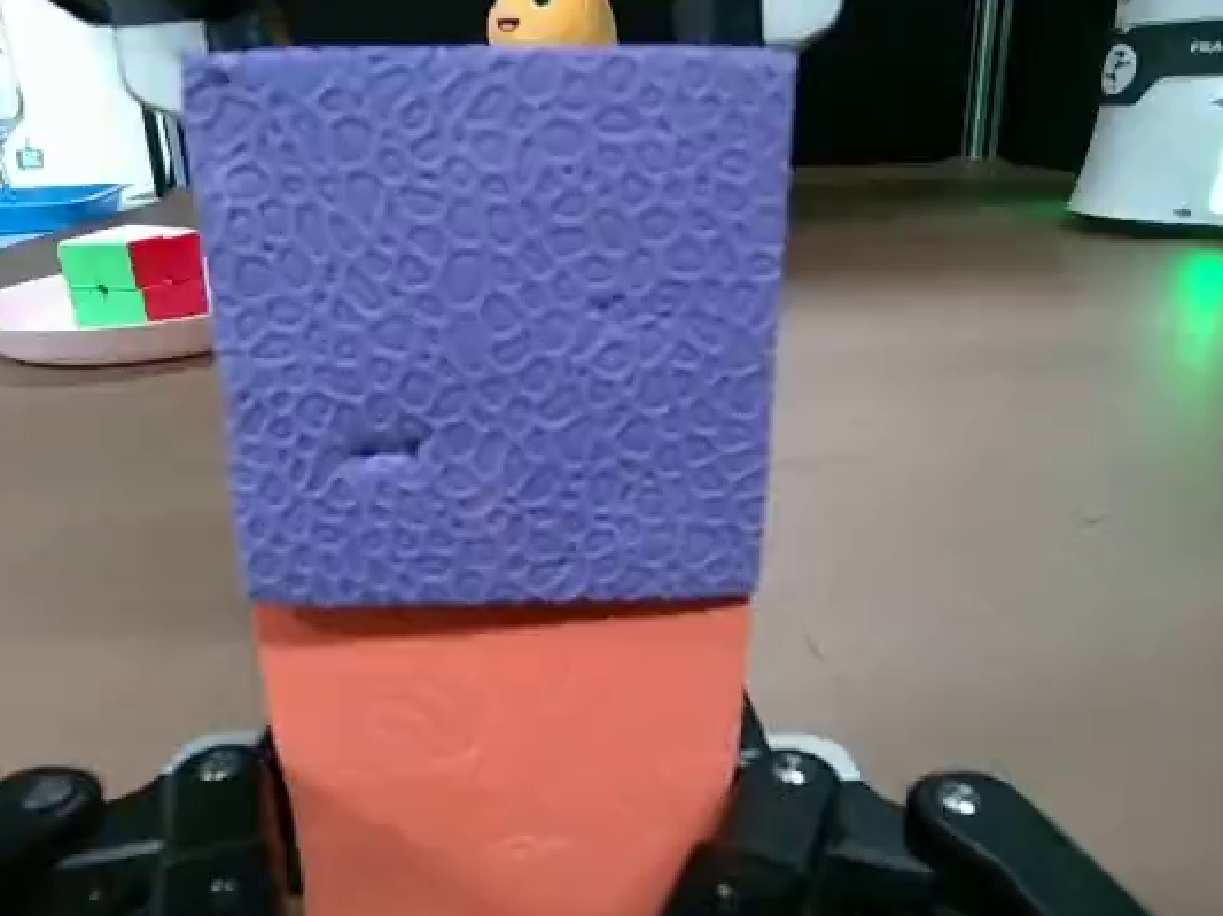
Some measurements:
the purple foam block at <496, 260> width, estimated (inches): 2.1
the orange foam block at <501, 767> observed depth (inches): 4.0
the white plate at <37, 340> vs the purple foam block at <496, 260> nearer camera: purple foam block
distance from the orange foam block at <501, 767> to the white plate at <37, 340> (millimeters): 411
